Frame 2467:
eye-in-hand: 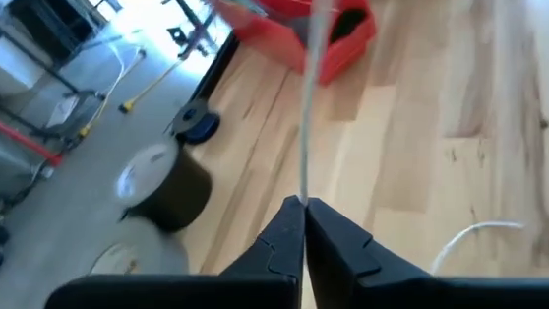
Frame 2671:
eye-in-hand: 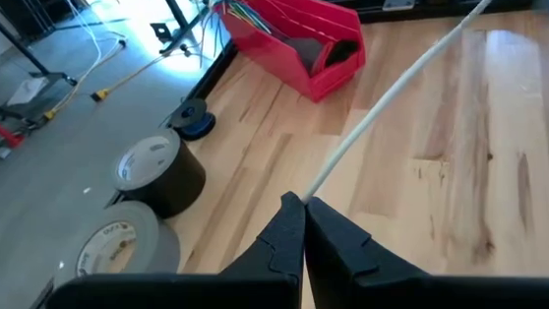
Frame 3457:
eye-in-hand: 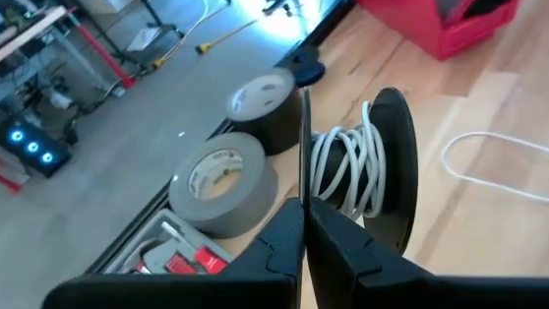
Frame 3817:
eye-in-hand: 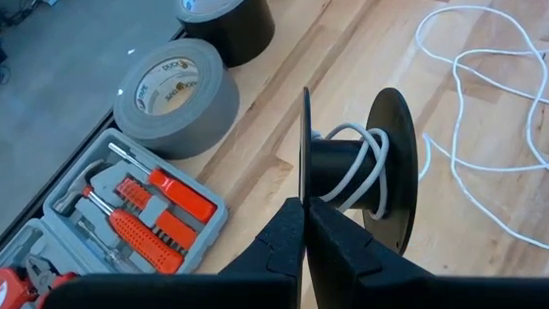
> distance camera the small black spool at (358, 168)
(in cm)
13 cm
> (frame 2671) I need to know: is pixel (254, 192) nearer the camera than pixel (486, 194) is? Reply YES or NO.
NO
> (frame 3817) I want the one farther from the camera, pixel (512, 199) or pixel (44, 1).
pixel (44, 1)
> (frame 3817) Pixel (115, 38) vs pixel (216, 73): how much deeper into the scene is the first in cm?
168 cm
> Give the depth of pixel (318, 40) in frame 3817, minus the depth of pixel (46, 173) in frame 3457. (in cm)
-199 cm
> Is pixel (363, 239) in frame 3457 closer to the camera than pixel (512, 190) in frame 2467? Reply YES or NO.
YES
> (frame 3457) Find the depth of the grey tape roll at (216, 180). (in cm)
45 cm
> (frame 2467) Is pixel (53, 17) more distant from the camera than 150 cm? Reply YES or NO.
YES
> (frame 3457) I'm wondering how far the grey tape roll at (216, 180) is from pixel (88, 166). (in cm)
228 cm
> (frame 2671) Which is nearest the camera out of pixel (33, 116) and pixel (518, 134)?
pixel (518, 134)
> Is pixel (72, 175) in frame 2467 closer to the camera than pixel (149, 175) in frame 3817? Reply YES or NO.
NO
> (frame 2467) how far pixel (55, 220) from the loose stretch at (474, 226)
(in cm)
261 cm
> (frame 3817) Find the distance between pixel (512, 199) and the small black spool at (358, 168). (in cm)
20 cm
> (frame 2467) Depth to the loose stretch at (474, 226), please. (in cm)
26 cm
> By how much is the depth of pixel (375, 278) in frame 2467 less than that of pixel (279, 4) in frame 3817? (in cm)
38 cm
